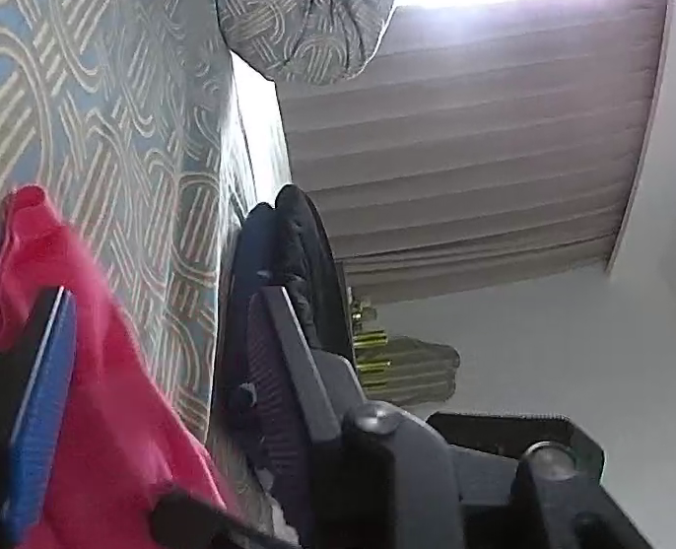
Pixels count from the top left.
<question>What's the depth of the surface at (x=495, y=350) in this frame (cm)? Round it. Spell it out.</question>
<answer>Three hundred sixteen centimetres.</answer>
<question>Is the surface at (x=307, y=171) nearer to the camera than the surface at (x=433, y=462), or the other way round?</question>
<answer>The surface at (x=433, y=462).</answer>
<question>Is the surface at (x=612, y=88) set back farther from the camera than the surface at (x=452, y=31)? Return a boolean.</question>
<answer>True</answer>
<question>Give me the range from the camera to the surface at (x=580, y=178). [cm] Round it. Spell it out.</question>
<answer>Two hundred ninety-three centimetres.</answer>
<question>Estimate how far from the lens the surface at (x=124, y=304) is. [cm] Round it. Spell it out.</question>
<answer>Twenty-four centimetres.</answer>
